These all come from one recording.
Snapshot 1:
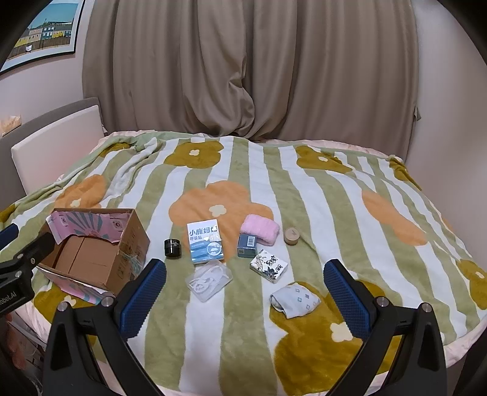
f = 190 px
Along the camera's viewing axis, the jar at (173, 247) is thirty-seven centimetres out.
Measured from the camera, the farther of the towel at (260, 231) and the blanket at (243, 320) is the towel.
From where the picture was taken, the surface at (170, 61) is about seventy-six centimetres away.
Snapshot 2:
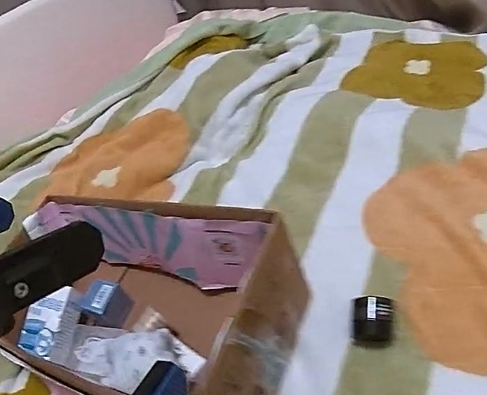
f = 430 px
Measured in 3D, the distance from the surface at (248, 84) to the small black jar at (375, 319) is forty-seven centimetres.
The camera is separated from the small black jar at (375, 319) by thirty-one centimetres.
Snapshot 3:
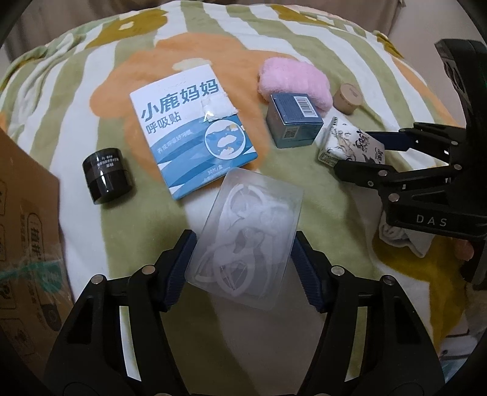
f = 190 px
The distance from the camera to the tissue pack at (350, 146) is fourteen centimetres.
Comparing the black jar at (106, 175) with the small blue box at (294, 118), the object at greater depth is the small blue box.
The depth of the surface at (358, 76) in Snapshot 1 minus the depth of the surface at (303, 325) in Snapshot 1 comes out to forty-eight centimetres.
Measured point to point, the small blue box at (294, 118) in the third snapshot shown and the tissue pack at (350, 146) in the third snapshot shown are five centimetres apart.
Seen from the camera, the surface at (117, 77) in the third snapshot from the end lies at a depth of seventy-eight centimetres.
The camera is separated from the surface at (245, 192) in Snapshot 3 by twelve centimetres.
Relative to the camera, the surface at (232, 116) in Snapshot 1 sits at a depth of eighty-eight centimetres.
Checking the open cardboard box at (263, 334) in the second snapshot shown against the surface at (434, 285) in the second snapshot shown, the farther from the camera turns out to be the surface at (434, 285) in the second snapshot shown.
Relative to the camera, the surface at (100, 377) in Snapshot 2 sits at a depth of thirty-six centimetres.
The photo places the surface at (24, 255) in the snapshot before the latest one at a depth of twelve centimetres.
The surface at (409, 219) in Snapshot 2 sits forty centimetres from the camera.
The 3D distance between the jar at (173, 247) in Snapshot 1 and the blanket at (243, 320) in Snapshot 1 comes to twenty centimetres.
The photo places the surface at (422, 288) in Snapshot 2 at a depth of thirty-four centimetres.
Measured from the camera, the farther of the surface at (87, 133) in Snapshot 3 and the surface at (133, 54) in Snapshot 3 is the surface at (133, 54) in Snapshot 3.
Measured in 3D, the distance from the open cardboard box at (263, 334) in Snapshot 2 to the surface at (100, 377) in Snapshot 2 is nineteen centimetres.
